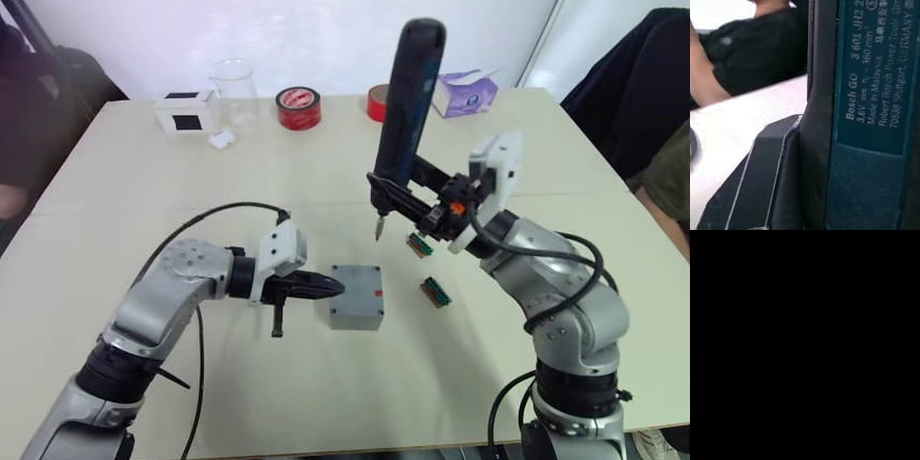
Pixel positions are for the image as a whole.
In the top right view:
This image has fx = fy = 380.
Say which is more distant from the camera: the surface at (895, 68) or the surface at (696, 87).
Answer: the surface at (696, 87)
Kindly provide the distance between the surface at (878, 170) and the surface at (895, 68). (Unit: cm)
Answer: ~1.9 cm
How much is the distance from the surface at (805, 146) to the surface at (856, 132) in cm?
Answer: ~1.3 cm
